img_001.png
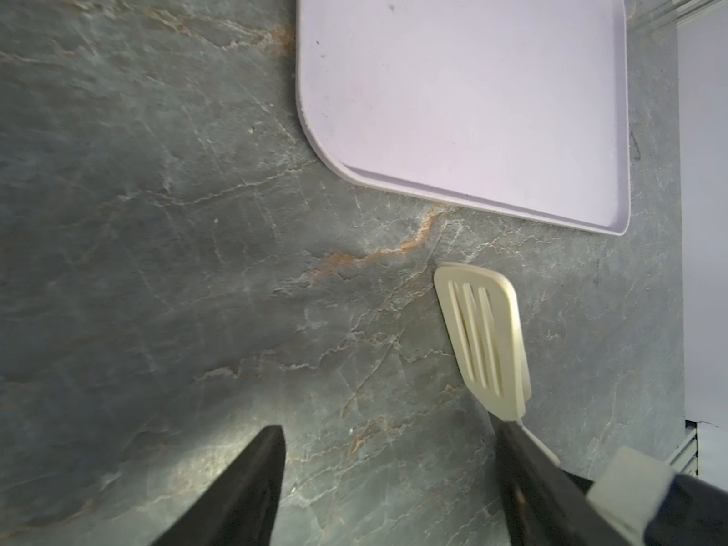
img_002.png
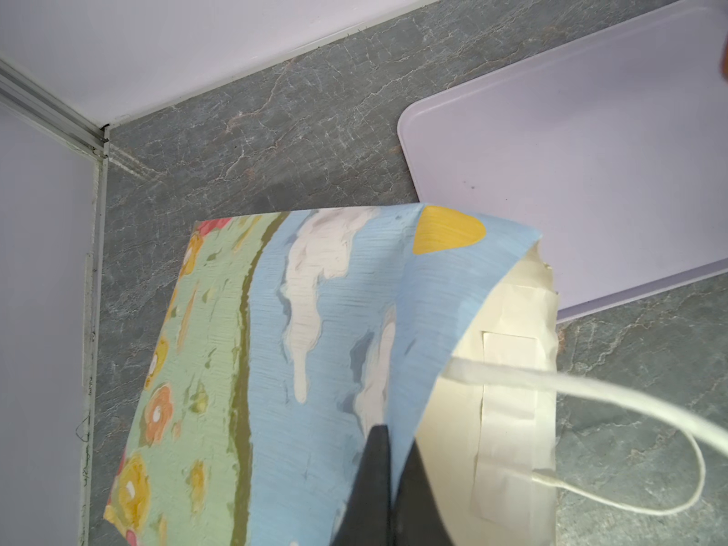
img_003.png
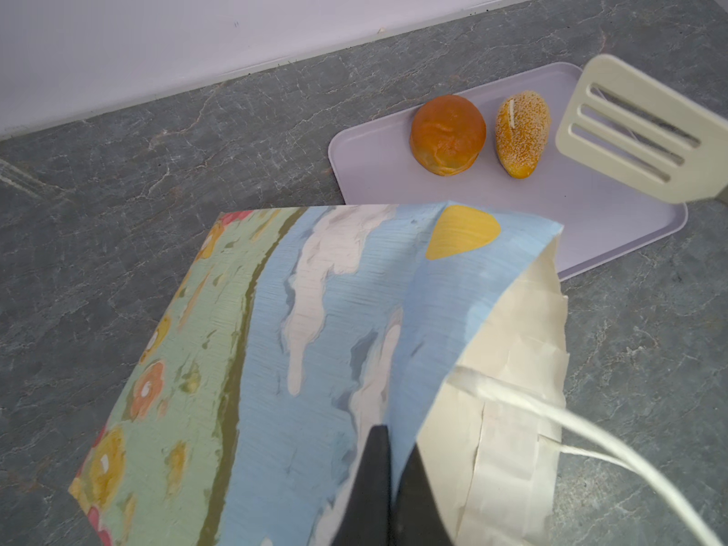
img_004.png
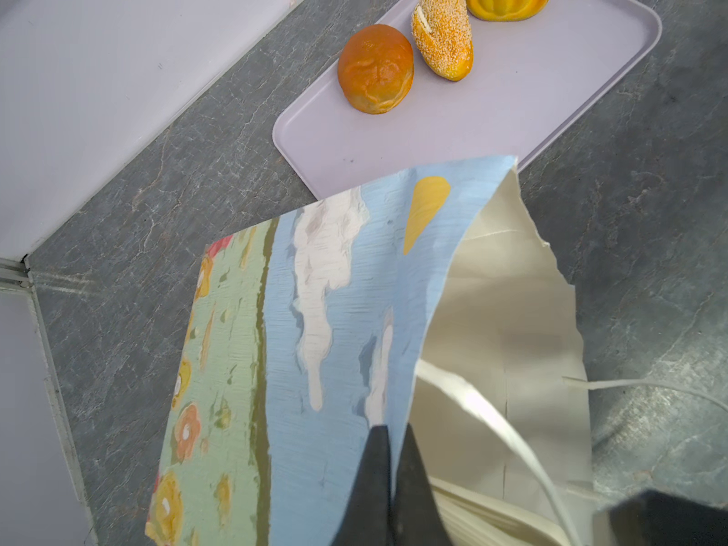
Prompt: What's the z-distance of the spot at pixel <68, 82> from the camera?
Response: Maybe 42.5 cm.

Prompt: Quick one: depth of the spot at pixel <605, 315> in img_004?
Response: Its depth is about 26.0 cm.

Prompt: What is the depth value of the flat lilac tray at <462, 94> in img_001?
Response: About 20.0 cm from the camera.

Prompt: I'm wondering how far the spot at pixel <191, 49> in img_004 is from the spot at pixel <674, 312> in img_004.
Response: Close to 66.1 cm.

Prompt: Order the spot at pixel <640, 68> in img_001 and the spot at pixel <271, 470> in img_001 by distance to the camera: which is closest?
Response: The spot at pixel <271, 470> in img_001 is the nearer one.

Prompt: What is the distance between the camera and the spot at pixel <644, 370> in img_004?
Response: Around 24.3 cm.

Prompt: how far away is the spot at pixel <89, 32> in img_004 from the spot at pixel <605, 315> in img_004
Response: 65.6 cm or so.

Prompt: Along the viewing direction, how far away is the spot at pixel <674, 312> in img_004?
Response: Estimated at 24.4 cm.

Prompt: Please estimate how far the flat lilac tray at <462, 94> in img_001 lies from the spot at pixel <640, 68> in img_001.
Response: Approximately 40.5 cm.

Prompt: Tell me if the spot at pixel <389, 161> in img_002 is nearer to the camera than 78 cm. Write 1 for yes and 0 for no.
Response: 1

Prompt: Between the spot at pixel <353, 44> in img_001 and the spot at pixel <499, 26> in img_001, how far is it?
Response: Best guess: 14.0 cm.

